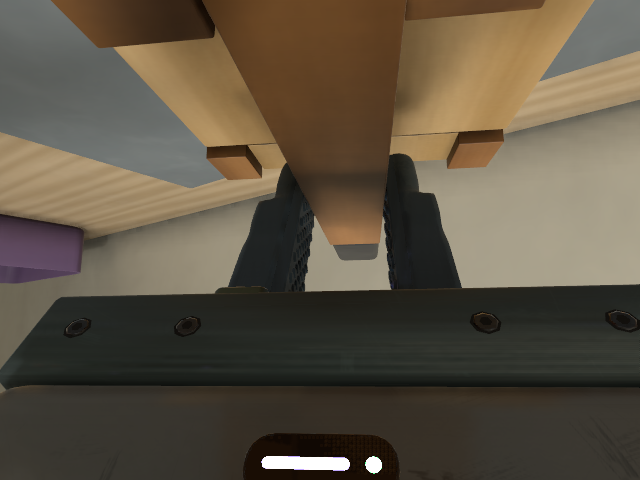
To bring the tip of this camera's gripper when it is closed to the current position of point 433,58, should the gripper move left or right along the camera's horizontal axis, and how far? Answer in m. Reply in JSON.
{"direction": "right", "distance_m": 0.026}

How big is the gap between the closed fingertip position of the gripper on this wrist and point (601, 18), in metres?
0.158

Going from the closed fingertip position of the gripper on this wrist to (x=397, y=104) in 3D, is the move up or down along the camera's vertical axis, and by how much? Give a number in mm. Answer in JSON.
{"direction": "up", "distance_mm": 30}

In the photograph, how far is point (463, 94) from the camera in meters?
0.161

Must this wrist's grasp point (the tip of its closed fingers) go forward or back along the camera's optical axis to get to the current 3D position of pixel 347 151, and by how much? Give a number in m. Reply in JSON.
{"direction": "back", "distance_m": 0.064}

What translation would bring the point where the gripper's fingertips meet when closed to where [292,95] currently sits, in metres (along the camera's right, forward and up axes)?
(-0.015, -0.088, 0.002)

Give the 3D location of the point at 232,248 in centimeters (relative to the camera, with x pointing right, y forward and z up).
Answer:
(-11.0, 53.8, -1.1)

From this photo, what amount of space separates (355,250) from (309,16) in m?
0.183

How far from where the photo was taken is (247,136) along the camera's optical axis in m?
0.194

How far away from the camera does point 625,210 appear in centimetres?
30.1

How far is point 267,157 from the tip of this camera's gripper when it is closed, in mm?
71

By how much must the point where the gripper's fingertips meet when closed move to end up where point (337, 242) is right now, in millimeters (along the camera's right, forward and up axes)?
(-2, 48, -24)

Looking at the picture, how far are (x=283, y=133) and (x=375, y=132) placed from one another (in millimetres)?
19

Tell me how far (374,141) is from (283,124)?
0.82 inches

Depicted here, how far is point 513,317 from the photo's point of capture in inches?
2.75

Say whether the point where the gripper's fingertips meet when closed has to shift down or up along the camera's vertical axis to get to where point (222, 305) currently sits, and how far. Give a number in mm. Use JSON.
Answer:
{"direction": "down", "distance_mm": 35}

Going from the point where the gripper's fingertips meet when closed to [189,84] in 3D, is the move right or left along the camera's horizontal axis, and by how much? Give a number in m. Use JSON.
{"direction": "left", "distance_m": 0.057}

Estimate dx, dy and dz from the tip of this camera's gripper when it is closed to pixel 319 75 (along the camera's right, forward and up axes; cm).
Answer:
(-1.1, -9.4, 0.4)

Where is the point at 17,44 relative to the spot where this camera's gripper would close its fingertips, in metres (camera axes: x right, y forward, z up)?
(-0.167, 0.060, 0.079)

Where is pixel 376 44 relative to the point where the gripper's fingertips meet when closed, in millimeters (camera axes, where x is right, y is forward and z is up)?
(-3, -101, 5)
